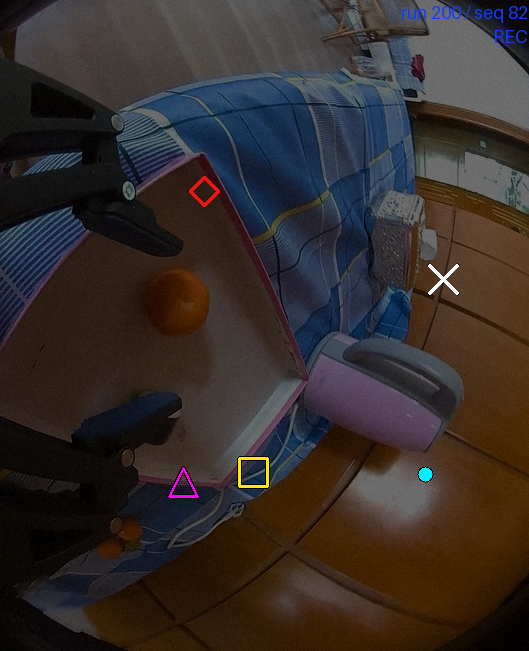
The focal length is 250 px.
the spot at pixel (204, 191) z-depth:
14 cm
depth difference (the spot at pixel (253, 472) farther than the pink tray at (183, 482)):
21 cm
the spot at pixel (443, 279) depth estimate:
63 cm
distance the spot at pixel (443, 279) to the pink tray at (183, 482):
89 cm
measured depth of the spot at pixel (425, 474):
35 cm
